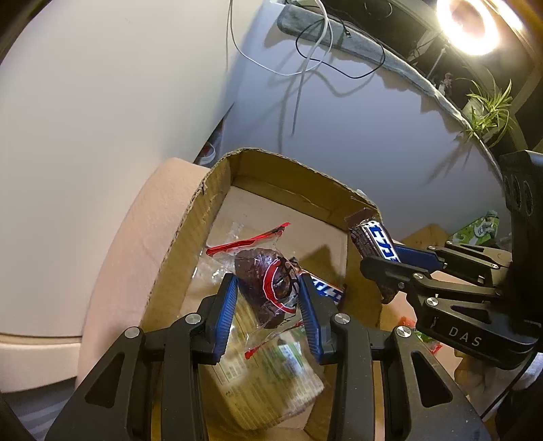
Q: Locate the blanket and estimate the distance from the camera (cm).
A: blanket not visible
